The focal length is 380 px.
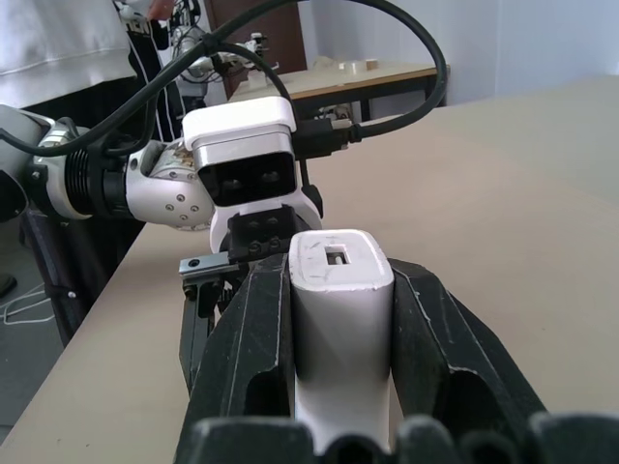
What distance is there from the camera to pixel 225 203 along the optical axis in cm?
18.7

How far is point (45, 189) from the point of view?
0.888 feet

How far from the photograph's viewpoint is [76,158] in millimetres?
265

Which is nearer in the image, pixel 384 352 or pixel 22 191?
pixel 384 352

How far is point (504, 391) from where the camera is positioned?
5.7 centimetres

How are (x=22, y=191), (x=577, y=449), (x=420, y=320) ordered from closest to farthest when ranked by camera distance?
(x=577, y=449), (x=420, y=320), (x=22, y=191)

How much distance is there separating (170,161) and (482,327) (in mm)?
250

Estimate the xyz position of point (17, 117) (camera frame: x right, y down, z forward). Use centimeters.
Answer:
(-20.2, -8.0, 26.6)

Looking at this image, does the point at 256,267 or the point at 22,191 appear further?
the point at 22,191

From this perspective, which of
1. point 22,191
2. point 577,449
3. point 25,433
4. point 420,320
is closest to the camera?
point 577,449

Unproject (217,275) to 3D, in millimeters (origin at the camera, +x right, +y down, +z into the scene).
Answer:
(-41, 21, 179)

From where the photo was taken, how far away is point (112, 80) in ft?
2.761

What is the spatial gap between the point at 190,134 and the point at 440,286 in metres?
0.117

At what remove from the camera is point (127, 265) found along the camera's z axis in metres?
0.345

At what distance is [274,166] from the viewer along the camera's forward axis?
0.545 feet

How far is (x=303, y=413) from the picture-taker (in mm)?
91

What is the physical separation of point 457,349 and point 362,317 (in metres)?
0.021

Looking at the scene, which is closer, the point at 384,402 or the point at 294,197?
the point at 384,402

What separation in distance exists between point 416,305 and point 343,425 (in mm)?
41

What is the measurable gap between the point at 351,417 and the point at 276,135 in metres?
0.108

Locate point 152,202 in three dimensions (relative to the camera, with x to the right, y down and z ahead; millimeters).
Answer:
(-108, -21, 272)

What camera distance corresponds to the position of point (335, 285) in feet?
0.252
